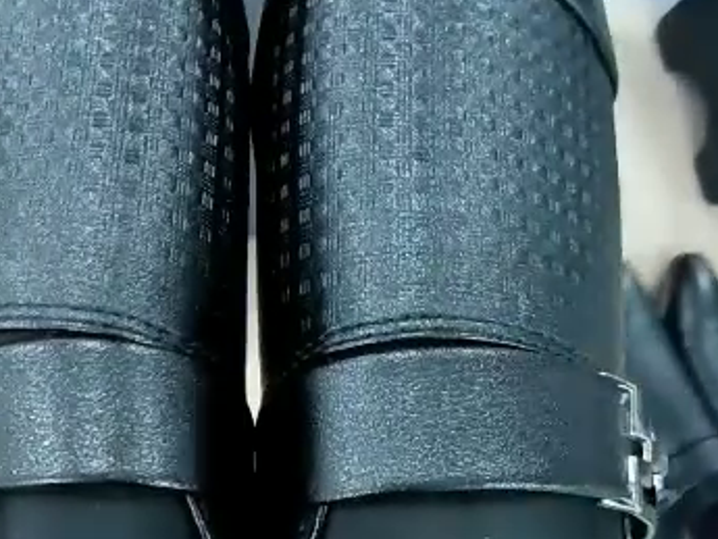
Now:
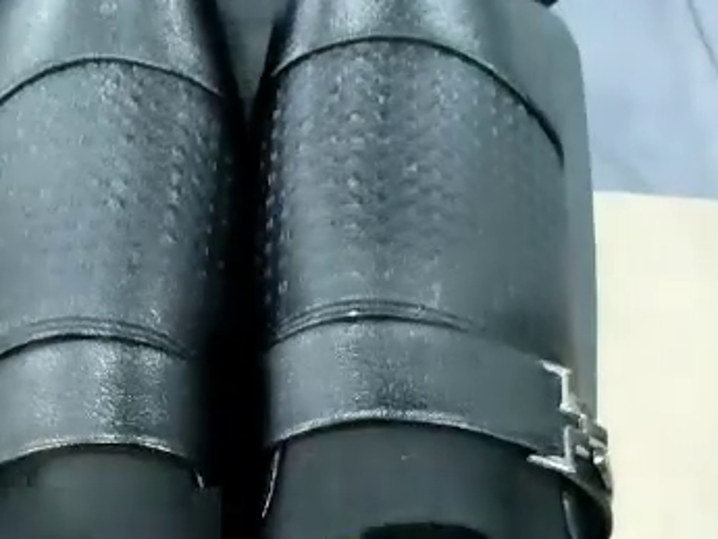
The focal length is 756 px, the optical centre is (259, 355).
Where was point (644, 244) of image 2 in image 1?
hidden
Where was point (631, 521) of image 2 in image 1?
hidden
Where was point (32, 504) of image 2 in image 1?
on the gripper
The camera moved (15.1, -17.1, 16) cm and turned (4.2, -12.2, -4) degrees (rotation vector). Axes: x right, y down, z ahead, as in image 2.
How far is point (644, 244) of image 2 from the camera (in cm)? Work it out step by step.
In image 1: hidden, so can't triangulate
Depth by eye ≈ 32.2 cm
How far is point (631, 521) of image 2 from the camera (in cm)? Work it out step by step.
In image 1: hidden, so can't triangulate
Depth by eye ≈ 29.4 cm
